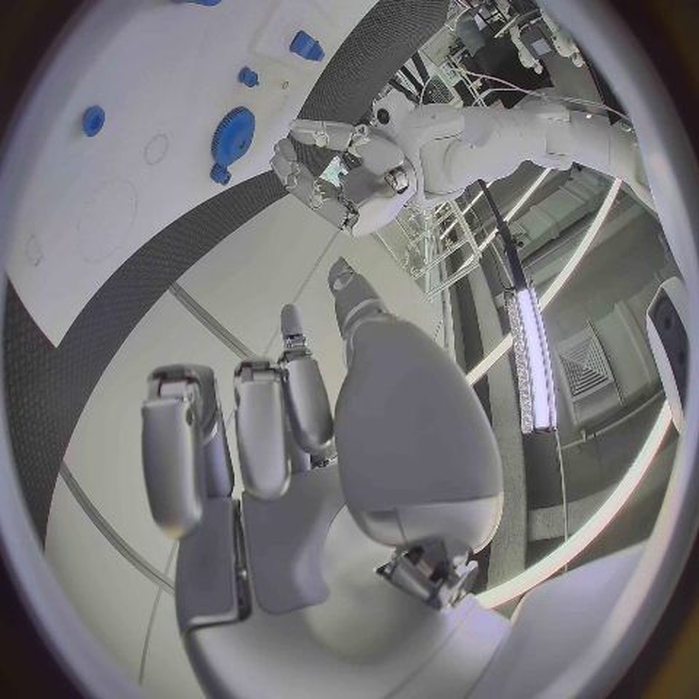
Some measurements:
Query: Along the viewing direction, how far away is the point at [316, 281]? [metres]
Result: 0.989 m
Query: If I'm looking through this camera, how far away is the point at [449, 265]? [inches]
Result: 97.4 in
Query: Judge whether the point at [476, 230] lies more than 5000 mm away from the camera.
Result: No
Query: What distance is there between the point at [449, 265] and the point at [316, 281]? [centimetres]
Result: 232.9 cm
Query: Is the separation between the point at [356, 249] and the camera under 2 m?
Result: Yes
